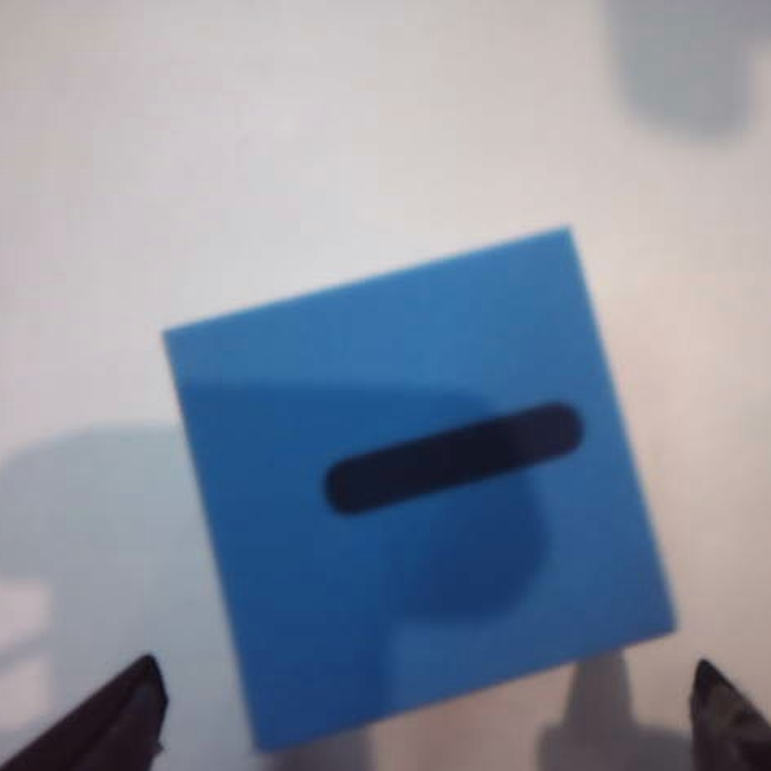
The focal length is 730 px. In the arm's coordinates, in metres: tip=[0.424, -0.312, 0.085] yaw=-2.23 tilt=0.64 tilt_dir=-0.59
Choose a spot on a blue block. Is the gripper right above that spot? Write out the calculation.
Blue block: pixel (419, 503)
Where the gripper would land: (423, 686)
Error right in the image ≈ 0.000 m
Error up in the image ≈ 0.024 m
Image right, in the arm's axes = (cos(yaw), sin(yaw)) = (cos(-2.23), sin(-2.23)) = (-0.612, -0.790)
Image up, in the arm's axes = (-sin(yaw), cos(yaw)) = (0.790, -0.612)
Move = error right × image right + error up × image up = 0.000 × (-0.612, -0.790) + 0.024 × (0.790, -0.612) = (0.019, -0.015) m
New position = tip + move = (0.424, -0.312) + (0.019, -0.015) = (0.443, -0.327) m
Length of the move = √(0.019² + (-0.015)²) = 0.024 m
Lined up (within 0.02 m)? 0.024 ≥ 0.02, so no
